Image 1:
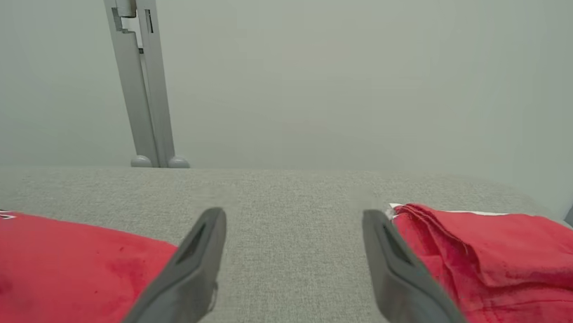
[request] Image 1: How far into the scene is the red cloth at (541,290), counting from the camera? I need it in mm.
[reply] around 182 mm
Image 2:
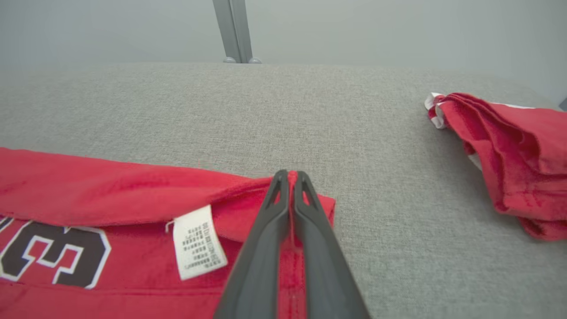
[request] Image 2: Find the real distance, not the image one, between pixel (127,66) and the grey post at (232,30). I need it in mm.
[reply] around 315 mm
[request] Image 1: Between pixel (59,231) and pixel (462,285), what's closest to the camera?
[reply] pixel (462,285)
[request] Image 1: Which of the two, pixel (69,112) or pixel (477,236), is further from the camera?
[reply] pixel (69,112)
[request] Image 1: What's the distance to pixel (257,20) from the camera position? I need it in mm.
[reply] around 592 mm
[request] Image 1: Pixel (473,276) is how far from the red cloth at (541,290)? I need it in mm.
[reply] around 34 mm
